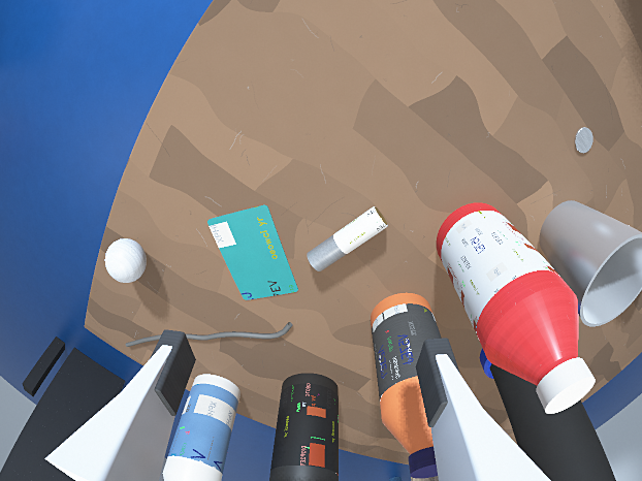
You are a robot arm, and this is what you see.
Question: sideways offset the ball vs gripper
Roughly is fine. Tell me briefly.
Answer: Roughly 16 cm to the left for the ball.

Question: If the end effector travels 11 cm straight along where it's pointed, does it stop short of the cup?
Answer: No.

Question: For the hand to aim right at the bottle at (398, 377), up or down according to its camera? Tell me briefly.
Answer: Down from the camera's view.

Question: what's the forward distance to the bottle at (515, 303) from the fingertips along the approach axis
Roughly is fine. Tell me briefly.
Answer: Approx. 2 cm.

